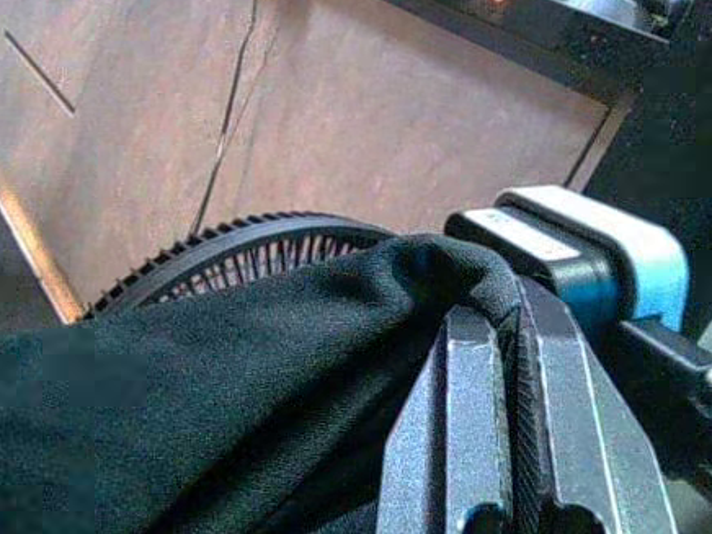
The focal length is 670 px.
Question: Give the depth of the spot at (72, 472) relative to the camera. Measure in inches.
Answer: 3.9 inches

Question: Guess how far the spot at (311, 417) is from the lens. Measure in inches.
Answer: 4.1 inches

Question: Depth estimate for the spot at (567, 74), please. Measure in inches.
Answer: 23.4 inches

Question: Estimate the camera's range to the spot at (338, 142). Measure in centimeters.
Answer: 78.9 centimeters

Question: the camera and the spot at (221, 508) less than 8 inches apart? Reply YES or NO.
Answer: YES

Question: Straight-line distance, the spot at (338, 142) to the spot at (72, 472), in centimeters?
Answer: 71.3 centimeters

